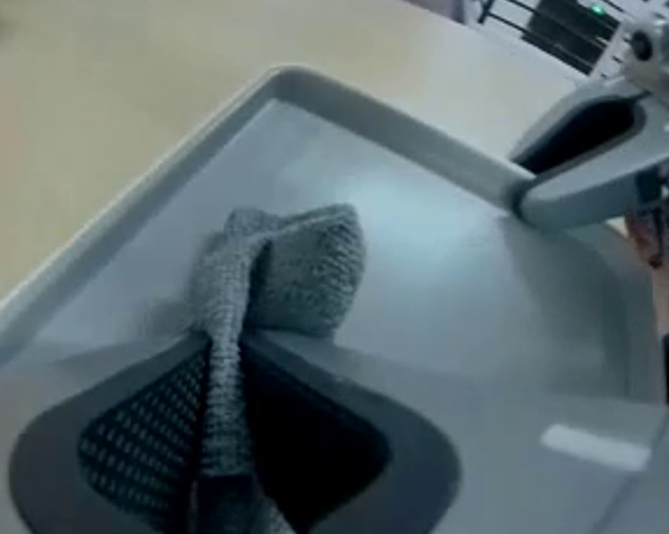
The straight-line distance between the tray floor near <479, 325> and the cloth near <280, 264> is 0.096 meters.
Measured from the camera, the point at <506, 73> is 0.345 meters away.
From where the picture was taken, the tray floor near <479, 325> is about 0.164 meters away.
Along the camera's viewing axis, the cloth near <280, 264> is 0.121 meters out.
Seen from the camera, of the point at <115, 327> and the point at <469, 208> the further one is the point at <469, 208>.
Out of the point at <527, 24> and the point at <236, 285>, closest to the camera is the point at <236, 285>.
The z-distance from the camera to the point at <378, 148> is 0.196 meters.
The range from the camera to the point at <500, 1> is 2.562 meters.
